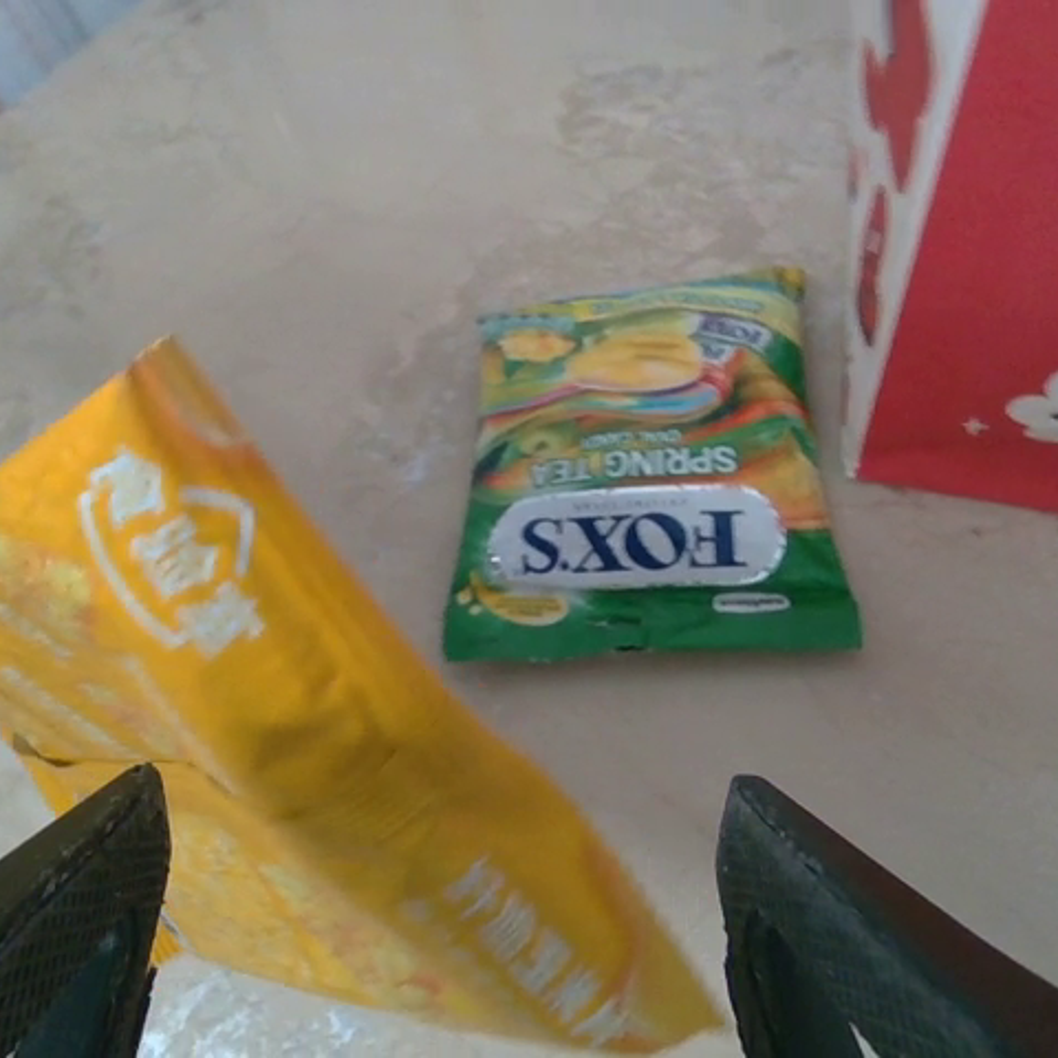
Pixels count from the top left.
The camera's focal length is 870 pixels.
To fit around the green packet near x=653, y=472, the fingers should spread 0.123 m.
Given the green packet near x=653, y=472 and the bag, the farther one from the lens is the green packet.
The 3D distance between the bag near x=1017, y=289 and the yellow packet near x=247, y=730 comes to 0.225 m.
